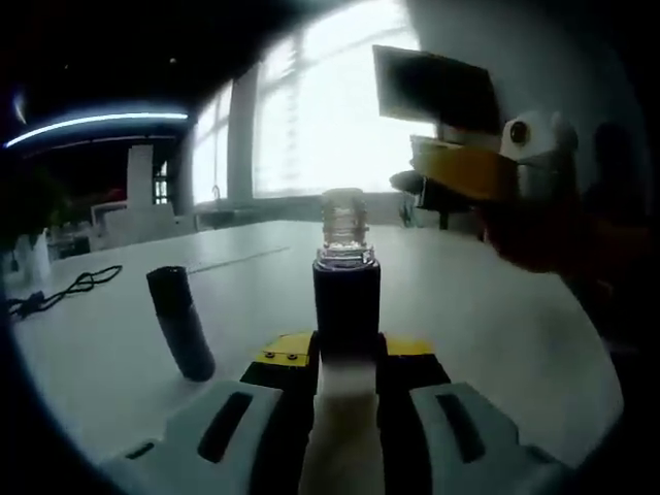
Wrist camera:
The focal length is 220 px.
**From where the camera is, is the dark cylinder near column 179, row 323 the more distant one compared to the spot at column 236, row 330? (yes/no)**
No.

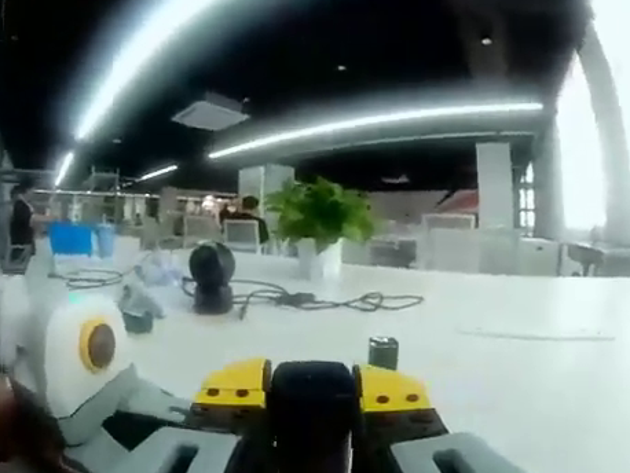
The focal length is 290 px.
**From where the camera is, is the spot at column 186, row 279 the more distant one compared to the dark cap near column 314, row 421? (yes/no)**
Yes.

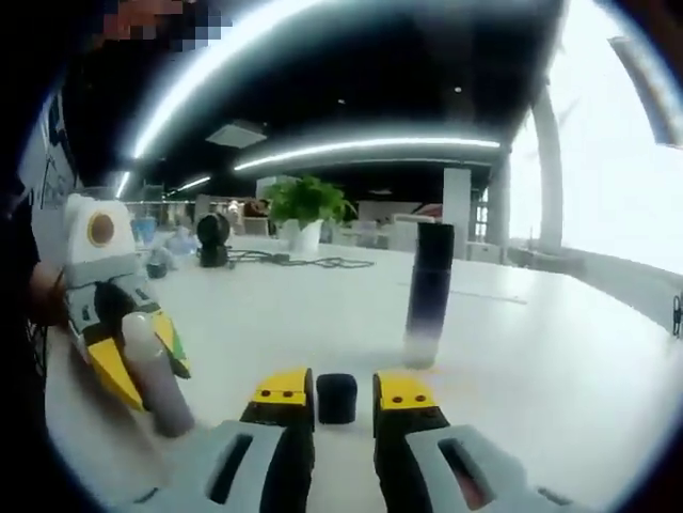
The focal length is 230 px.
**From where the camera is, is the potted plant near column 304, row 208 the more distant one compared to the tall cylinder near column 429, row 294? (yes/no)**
Yes.

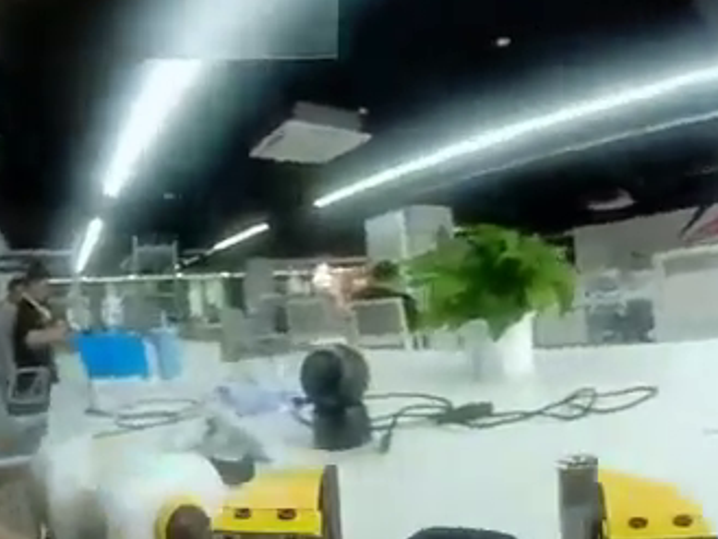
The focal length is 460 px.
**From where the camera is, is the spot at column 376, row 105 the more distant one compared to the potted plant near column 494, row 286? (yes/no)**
Yes.

